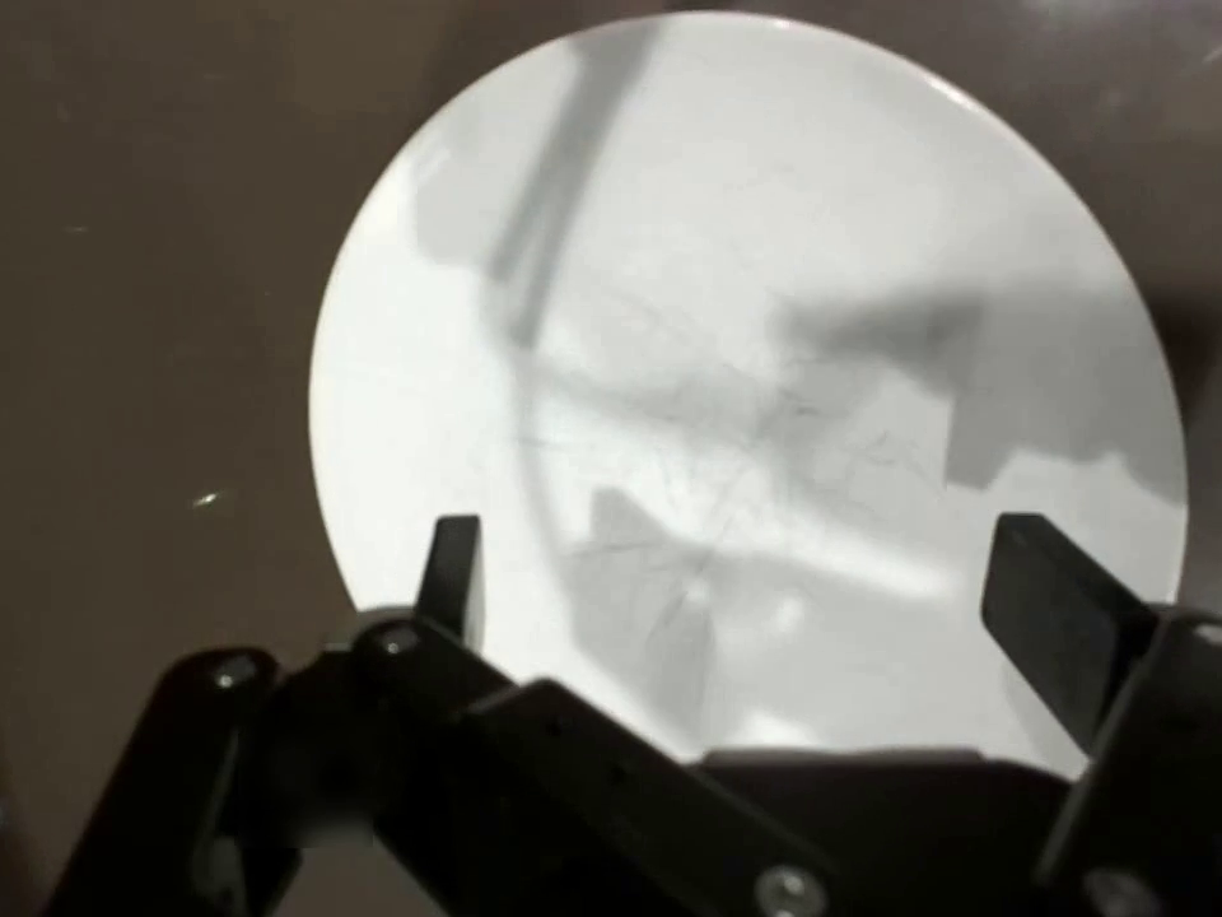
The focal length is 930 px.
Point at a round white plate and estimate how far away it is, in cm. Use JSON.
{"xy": [738, 335], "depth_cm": 21.2}
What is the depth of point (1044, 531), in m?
0.15
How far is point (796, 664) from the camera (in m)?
0.23
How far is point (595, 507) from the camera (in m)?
0.24
